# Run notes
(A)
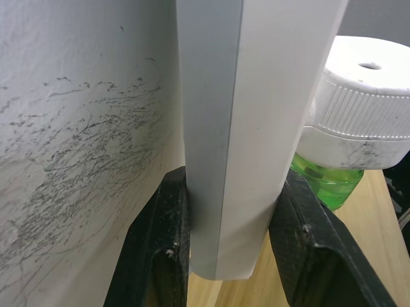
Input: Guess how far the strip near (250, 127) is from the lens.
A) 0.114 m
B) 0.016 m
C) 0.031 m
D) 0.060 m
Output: D)
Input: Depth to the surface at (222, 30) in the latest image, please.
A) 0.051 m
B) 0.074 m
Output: A)
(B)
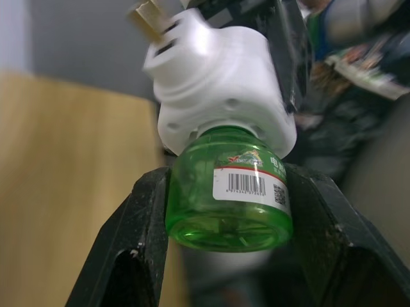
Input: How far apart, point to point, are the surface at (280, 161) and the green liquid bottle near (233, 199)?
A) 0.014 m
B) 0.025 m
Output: B)
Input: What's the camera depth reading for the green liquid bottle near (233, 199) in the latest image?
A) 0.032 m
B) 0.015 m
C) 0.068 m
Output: C)
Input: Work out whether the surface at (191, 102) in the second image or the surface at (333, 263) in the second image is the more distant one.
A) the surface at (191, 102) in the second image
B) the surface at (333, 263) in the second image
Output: A)
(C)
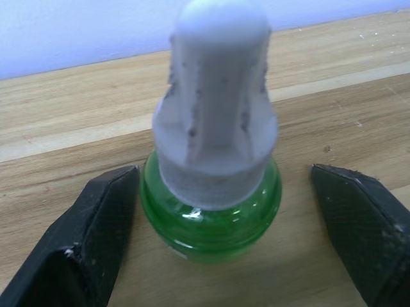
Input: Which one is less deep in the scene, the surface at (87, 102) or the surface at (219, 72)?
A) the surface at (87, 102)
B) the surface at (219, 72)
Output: B)
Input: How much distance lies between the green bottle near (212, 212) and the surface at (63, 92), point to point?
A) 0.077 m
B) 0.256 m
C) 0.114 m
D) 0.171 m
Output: C)
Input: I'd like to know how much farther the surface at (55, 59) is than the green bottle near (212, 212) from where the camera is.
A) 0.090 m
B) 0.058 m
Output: A)
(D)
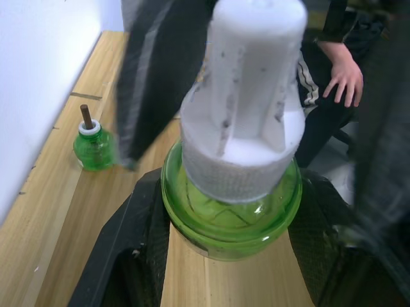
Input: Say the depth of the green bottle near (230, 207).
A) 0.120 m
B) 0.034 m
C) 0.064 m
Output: C)
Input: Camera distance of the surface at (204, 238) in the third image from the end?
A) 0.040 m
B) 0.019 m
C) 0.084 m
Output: C)
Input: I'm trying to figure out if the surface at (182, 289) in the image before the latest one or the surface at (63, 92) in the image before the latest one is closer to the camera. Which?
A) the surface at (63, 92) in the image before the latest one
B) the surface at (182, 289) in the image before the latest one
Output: B)
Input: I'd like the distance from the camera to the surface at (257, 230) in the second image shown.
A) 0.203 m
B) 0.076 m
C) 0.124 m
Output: B)
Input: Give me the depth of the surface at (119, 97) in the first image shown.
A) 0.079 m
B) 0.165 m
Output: A)
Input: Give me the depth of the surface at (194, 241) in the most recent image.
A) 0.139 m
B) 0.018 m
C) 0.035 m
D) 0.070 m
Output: D)
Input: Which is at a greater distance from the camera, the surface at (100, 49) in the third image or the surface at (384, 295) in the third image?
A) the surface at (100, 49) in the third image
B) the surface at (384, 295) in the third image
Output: A)
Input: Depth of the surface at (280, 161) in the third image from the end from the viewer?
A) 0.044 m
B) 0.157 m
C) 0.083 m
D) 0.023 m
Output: C)
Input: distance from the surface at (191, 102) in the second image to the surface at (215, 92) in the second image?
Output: 0.010 m.
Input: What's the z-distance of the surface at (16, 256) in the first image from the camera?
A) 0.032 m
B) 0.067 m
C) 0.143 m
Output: B)
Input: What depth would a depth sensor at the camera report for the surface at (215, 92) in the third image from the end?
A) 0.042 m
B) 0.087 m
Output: B)
